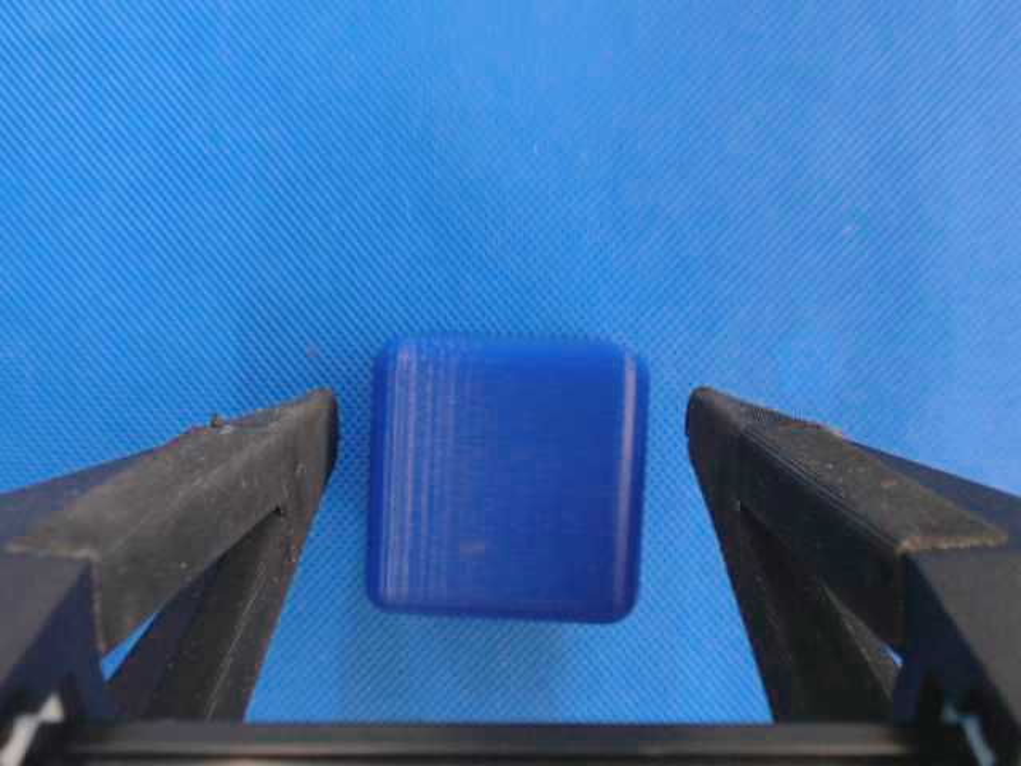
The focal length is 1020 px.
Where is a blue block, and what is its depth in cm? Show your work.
Pixel: (508, 476)
Endpoints: (501, 618), (512, 340)
Span in the image = √((512 − 501)² + (618 − 340)²) = 278 px
Actual span ≈ 4.1 cm
Distance from the camera = focal length × actual span ÷ span in the image = 1020 × 4.1 ÷ 278 = 15.0 cm
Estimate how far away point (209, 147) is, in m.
0.18
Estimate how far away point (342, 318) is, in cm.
18.5
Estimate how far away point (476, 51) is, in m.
0.18
